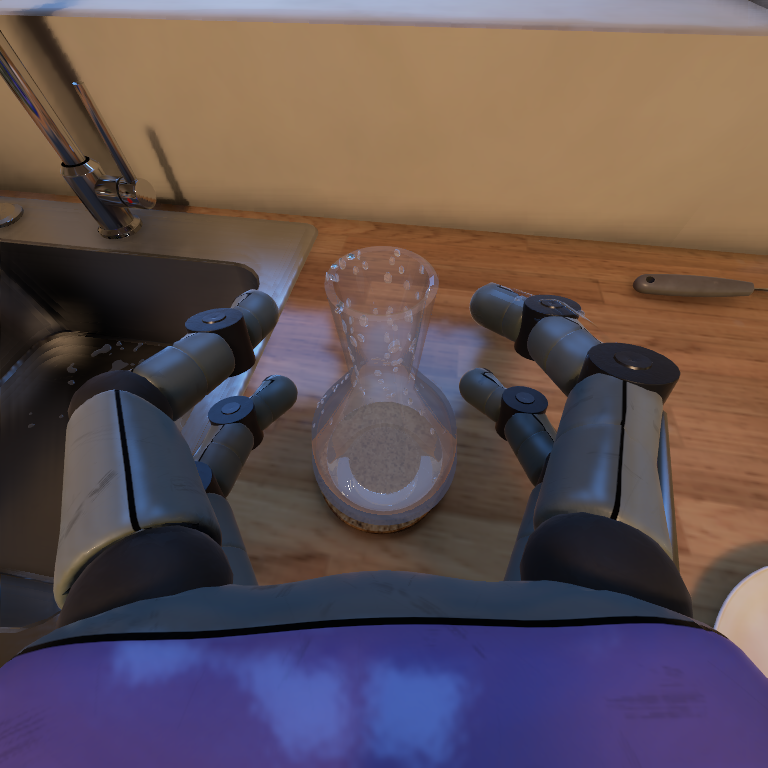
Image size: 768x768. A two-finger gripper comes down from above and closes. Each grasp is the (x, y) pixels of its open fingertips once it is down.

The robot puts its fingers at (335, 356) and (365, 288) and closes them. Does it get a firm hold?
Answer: Yes

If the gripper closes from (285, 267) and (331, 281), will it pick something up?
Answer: No

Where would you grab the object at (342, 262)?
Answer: [[324, 309], [378, 331]]

